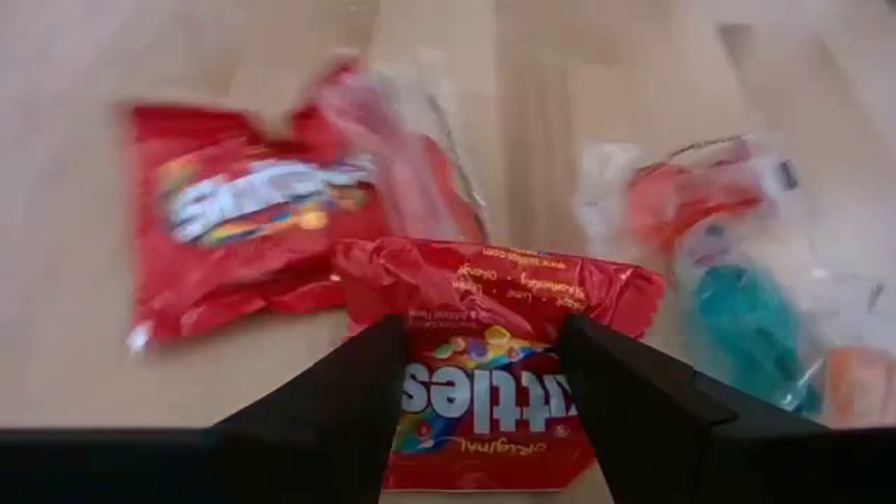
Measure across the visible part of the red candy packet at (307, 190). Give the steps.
Physical span: about 8.6 cm
Opposite edges: (135, 227), (450, 161)
Apparent span = sqrt((450 - 135)^2 + (227 - 161)^2) = 322 px
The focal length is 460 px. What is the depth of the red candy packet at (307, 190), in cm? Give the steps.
Distance = focal length * physical span / apparent span = 460 * 8.6 / 322 = 12.3 cm
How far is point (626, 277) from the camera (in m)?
0.112
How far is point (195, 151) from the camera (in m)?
0.127
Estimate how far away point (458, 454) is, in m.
0.099
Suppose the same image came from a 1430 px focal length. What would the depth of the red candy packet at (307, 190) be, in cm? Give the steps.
Distance = focal length * physical span / apparent span = 1430 * 8.6 / 322 = 38.2 cm
